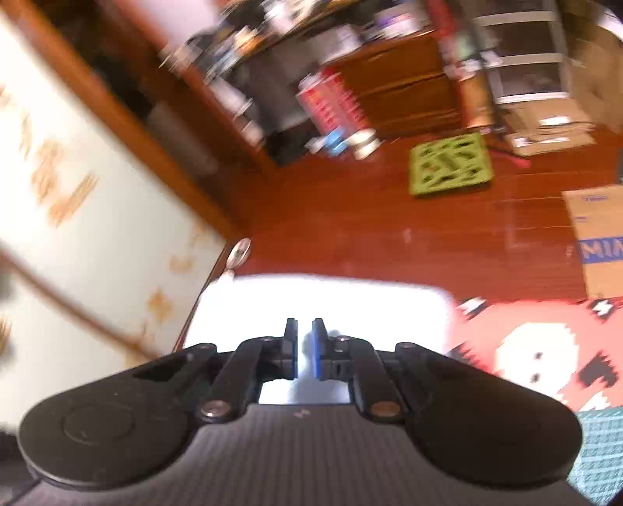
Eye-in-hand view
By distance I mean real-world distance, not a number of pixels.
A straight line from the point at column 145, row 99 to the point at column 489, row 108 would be 1948 millimetres long.
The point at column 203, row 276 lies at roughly 1376 millimetres from the camera.
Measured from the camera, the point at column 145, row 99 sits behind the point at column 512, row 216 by 778 millimetres.
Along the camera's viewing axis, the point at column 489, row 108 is 894 millimetres out.
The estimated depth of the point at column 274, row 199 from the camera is 1521 millimetres.
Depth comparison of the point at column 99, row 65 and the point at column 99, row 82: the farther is the point at column 99, row 65.
